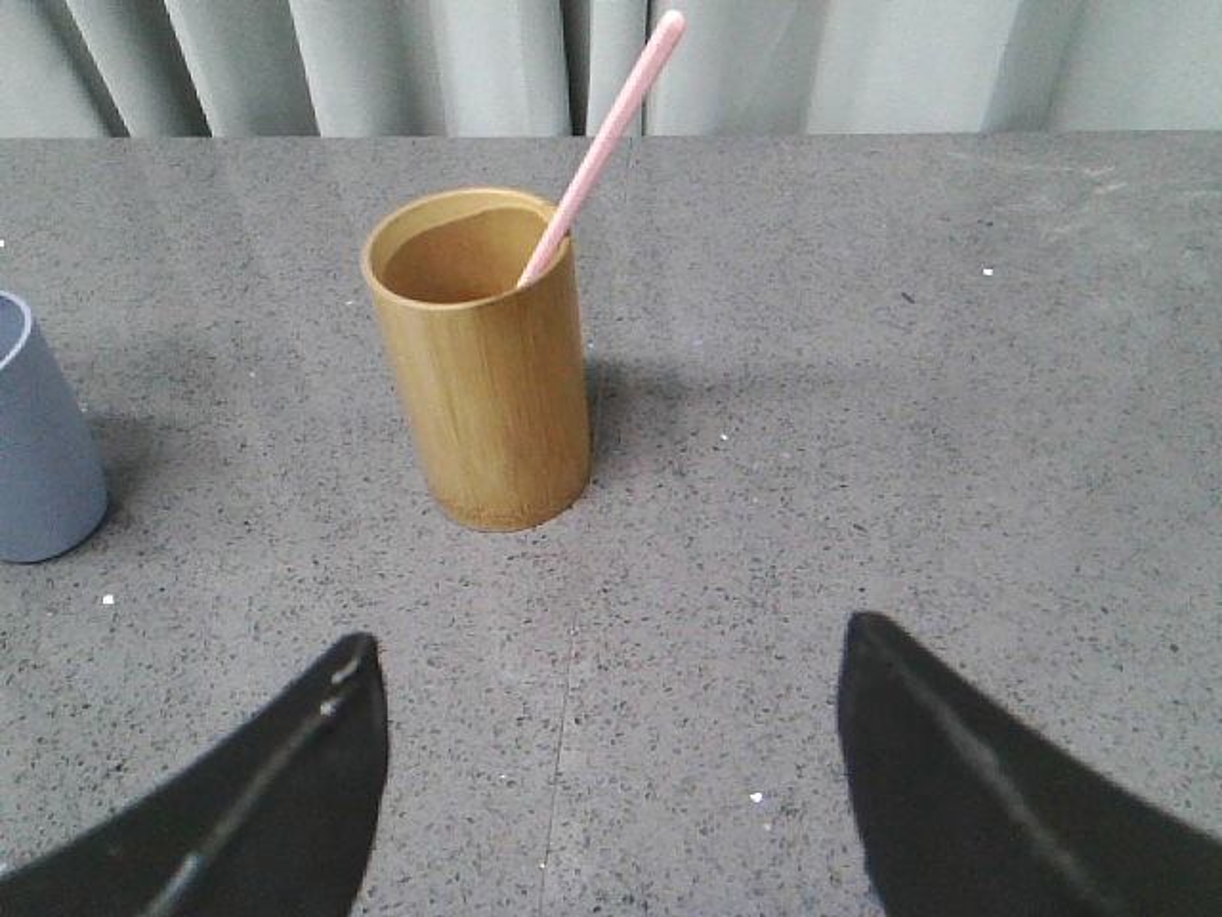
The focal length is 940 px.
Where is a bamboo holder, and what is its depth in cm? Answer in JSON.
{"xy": [485, 352], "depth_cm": 34.6}
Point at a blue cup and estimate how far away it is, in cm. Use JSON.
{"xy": [52, 486], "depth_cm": 40.2}
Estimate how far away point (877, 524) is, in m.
0.42
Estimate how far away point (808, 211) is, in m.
0.60
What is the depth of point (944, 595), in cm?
39.3
